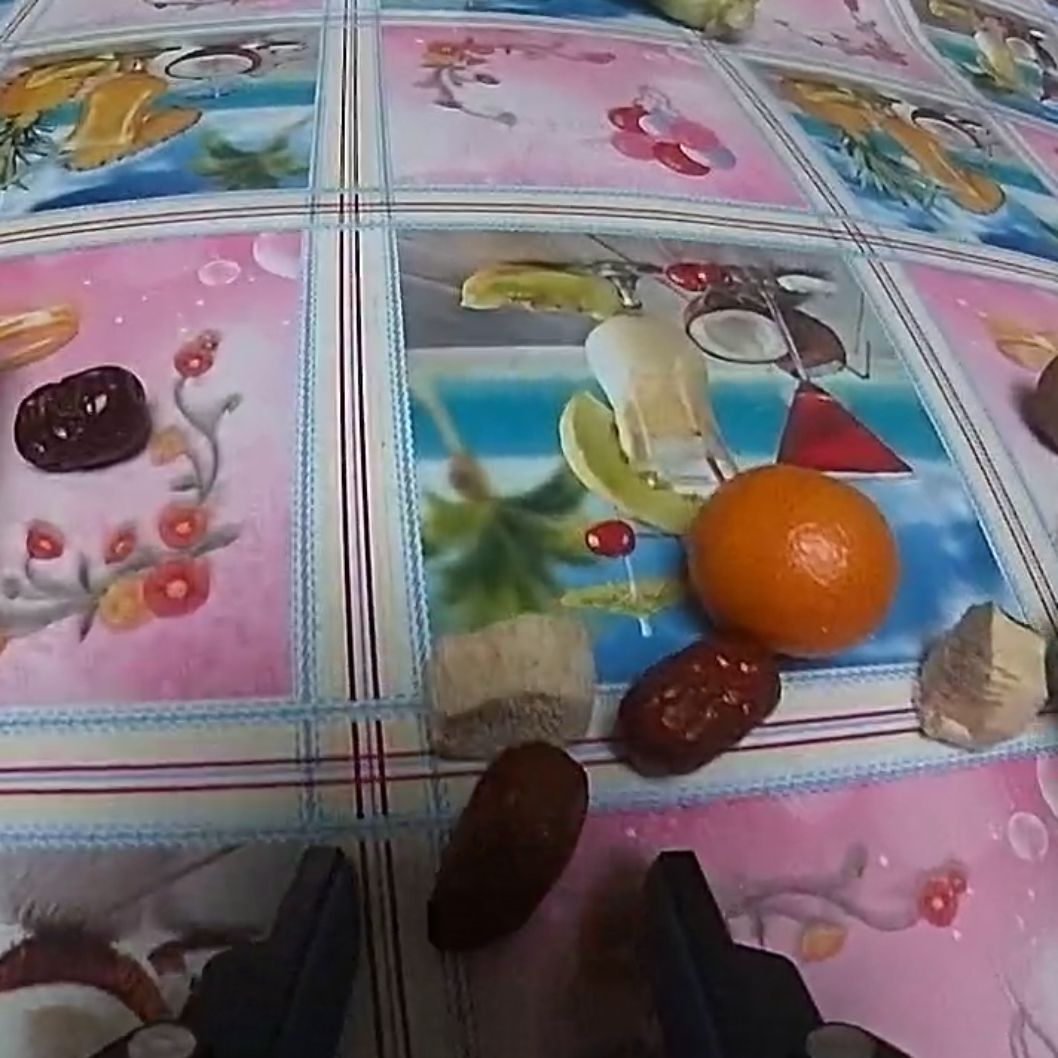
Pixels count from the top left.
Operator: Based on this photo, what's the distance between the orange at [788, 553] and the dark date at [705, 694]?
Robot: 2.5 centimeters
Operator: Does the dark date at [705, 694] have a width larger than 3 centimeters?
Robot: nope
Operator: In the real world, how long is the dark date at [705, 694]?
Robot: 2.8 centimeters
